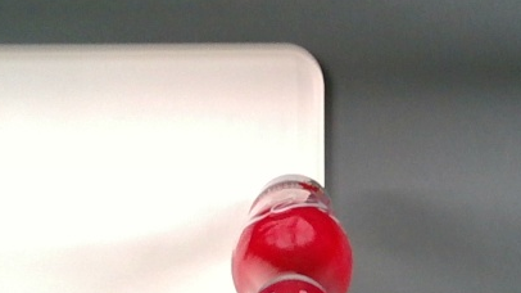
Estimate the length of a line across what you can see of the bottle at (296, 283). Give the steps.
Real size ~ 4.2 cm
Edges: (235, 283), (349, 283)
Size in pixels = 349 - 235 = 114 px
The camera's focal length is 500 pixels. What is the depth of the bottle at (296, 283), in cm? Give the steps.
Distance from the camera = focal length * real size / size in pixels = 500 * 4.2 / 114 = 18.4 cm
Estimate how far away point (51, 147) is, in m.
0.441
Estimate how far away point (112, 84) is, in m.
0.438
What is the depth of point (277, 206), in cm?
20.3
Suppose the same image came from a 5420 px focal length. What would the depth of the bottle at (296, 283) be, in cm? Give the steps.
Distance from the camera = focal length * real size / size in pixels = 5420 * 4.2 / 114 = 199.7 cm
